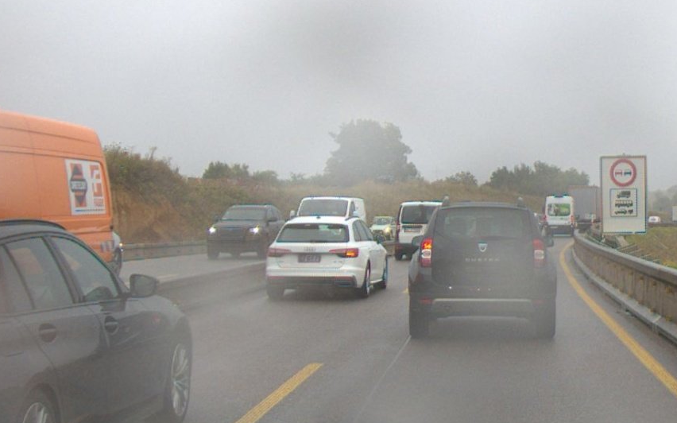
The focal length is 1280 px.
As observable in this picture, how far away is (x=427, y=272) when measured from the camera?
48.9 feet

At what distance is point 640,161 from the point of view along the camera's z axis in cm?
3365

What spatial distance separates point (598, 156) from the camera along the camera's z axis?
3382cm

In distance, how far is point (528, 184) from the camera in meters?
34.1

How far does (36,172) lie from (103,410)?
29.1 ft

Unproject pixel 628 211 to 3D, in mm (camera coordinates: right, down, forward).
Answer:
(7715, -19, 33692)

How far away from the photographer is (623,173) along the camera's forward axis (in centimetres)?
3369

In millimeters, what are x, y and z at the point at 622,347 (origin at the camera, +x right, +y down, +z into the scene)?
(3257, 1488, 14496)

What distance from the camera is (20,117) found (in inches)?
627

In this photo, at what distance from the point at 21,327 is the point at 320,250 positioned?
52.4 ft

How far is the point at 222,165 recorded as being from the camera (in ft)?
72.5

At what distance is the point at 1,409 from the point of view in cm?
594

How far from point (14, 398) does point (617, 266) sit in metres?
18.2

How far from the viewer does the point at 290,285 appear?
2216 cm

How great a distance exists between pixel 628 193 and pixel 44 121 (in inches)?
810

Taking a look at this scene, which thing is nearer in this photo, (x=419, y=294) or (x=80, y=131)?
(x=419, y=294)

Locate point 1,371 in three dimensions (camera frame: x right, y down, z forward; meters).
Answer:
(-1.48, 0.68, 5.96)

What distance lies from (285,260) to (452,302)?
770 centimetres

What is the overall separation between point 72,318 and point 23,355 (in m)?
0.76
